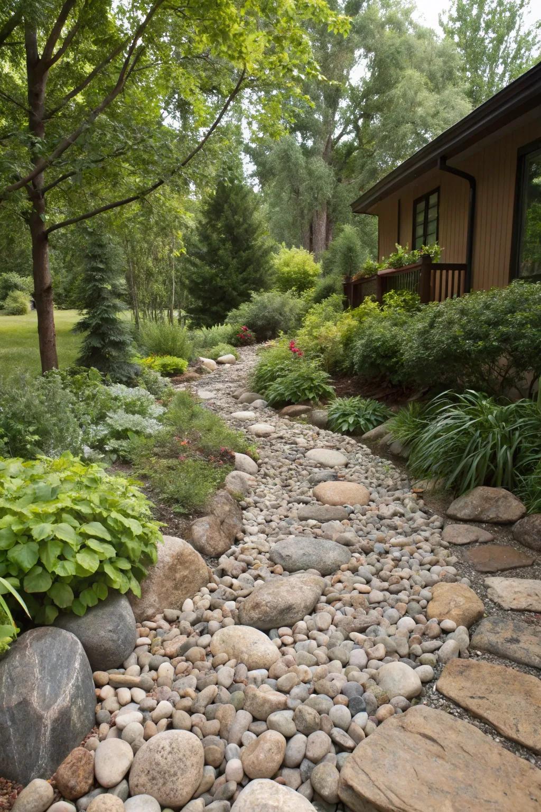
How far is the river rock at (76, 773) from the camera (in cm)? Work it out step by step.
Endpoints: (74, 748), (74, 801)
True span ≈ 18.4 cm
Apparent span = 801 - 748 = 53 px
Focal length ≈ 500 px
Depth = focal length × true span / apparent span = 500 × 18.4 / 53 = 173.6 cm
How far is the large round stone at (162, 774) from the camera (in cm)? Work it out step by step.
Endpoints: (171, 729), (171, 808)
True span ≈ 28.0 cm
Apparent span = 808 - 729 = 79 px
Depth = focal length × true span / apparent span = 500 × 28.0 / 79 = 177.2 cm
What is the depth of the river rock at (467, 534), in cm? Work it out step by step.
Endpoints: (441, 533), (493, 536)
True span ≈ 36.2 cm
Apparent span = √((493 - 441)² + (536 - 533)²) = 52 px
Depth = focal length × true span / apparent span = 500 × 36.2 / 52 = 348.1 cm
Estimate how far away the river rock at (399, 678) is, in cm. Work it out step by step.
Endpoints: (377, 680), (420, 680)
True span ≈ 18.9 cm
Apparent span = 420 - 377 = 43 px
Depth = focal length × true span / apparent span = 500 × 18.9 / 43 = 219.8 cm
